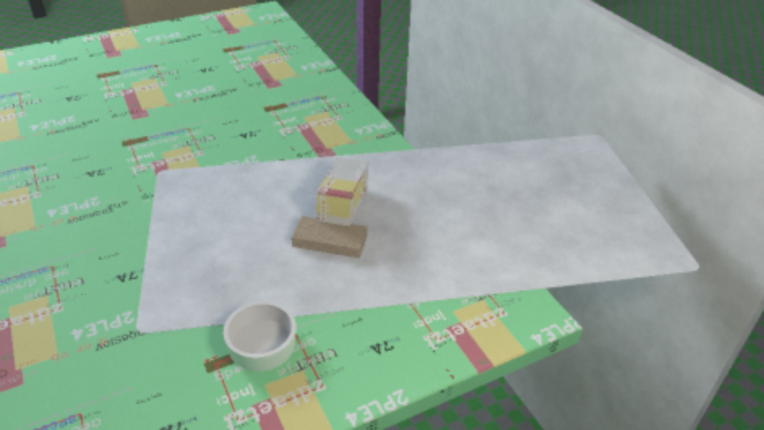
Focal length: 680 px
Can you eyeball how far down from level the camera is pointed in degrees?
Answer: 41°
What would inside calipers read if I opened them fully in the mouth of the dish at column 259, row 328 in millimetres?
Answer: 68 millimeters
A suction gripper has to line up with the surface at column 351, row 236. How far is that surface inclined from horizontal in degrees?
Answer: 0°
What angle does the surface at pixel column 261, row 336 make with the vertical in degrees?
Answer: 90°
